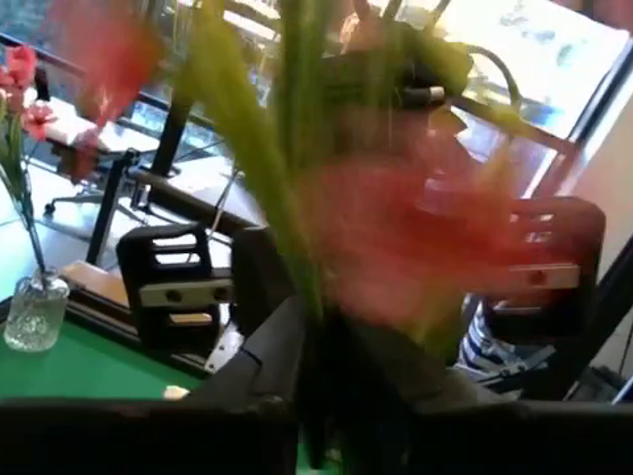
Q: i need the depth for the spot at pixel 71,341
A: about 57 cm
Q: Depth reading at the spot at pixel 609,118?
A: about 304 cm
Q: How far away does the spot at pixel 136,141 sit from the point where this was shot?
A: about 205 cm
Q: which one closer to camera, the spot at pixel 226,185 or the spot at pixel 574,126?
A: the spot at pixel 226,185
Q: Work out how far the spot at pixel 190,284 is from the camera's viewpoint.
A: about 18 cm
